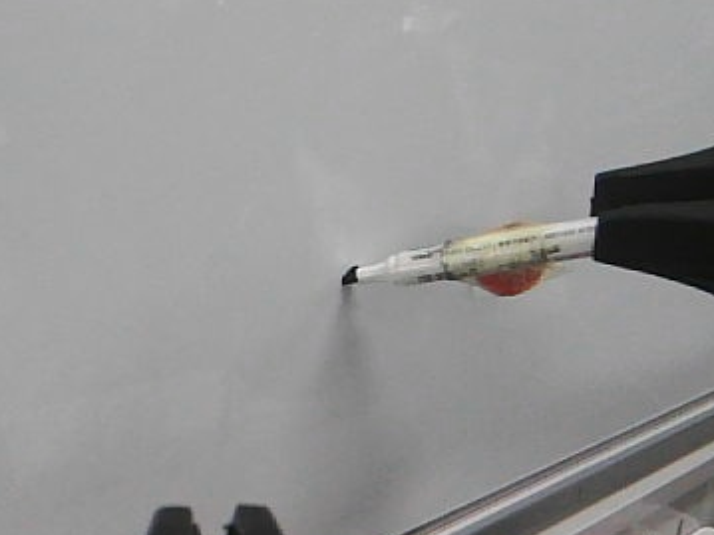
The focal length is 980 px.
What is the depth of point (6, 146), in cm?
30.5
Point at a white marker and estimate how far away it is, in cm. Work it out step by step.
Pixel: (516, 247)
Endpoints: (342, 277), (593, 235)
Apparent span = sqrt((593 - 342)**2 + (277 - 235)**2) = 254 px
Physical span ~ 10.1 cm
Depth = focal length * physical span / apparent span = 980 * 10.1 / 254 = 39.0 cm
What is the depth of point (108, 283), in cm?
34.1
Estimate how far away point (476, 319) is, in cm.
48.2
